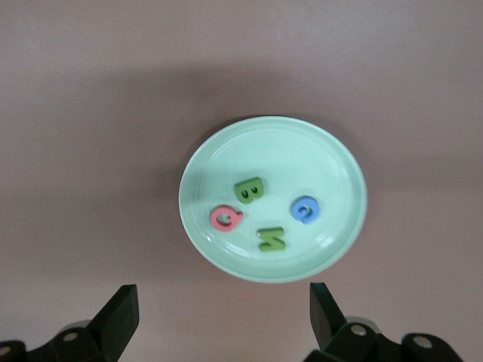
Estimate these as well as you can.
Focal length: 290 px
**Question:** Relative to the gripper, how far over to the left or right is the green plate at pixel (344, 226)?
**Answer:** About 12.5 centimeters to the right, I think.

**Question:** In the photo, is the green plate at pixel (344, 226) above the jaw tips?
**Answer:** Yes.

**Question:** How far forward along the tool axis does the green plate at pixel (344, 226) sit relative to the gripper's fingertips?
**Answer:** Around 16.0 centimeters to go.

